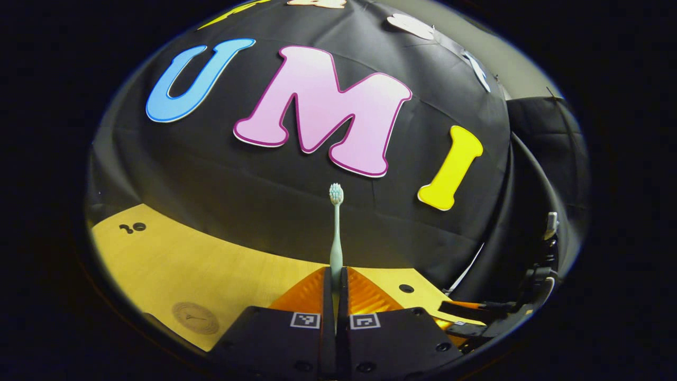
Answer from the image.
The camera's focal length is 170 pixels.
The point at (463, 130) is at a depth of 41 cm.
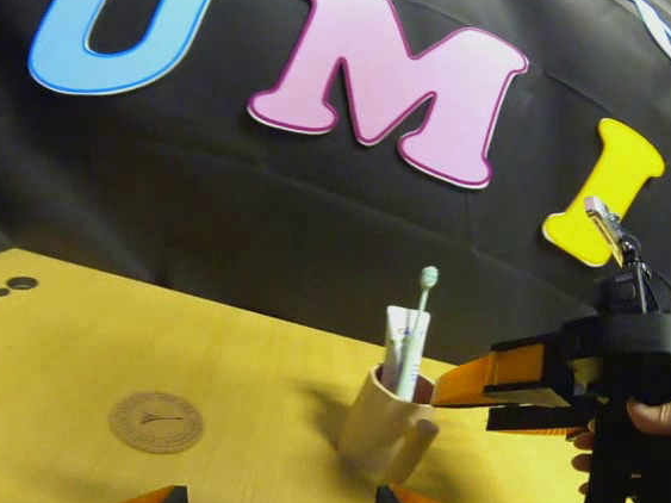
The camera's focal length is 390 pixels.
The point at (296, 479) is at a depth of 27 cm.
